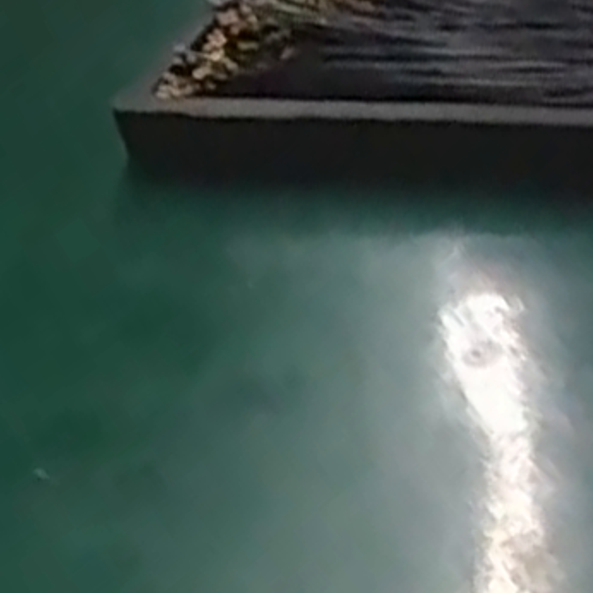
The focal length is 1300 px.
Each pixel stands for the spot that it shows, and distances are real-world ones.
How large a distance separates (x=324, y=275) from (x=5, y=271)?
0.097 meters

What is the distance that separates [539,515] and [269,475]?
2.76 inches

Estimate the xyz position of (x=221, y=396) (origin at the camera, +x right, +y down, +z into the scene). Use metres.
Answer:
(-0.019, 0.025, 0.329)

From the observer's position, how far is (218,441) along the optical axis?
0.315 meters

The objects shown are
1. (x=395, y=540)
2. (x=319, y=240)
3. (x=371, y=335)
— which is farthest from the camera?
(x=319, y=240)

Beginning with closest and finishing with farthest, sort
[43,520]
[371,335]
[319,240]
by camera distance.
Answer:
[43,520]
[371,335]
[319,240]

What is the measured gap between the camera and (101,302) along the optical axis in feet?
1.222

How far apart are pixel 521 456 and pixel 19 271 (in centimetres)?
17.8

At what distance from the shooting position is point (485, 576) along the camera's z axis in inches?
9.93

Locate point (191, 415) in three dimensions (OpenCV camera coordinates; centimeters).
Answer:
(-2.6, 3.0, 32.5)

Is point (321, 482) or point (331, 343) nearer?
point (321, 482)

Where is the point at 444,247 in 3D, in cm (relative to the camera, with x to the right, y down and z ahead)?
(4.1, -1.3, 35.8)

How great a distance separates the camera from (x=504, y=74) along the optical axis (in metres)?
0.402

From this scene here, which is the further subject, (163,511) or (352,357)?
(352,357)

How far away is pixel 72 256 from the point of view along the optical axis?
0.393 meters

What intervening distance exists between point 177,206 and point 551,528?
0.618 feet

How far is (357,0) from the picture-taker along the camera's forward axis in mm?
458

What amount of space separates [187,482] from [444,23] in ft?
0.661

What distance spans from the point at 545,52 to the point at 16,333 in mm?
182

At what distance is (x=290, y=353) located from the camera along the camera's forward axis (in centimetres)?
33.7

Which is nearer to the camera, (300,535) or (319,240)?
(300,535)

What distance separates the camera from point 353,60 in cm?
42.9

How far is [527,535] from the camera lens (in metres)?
0.255
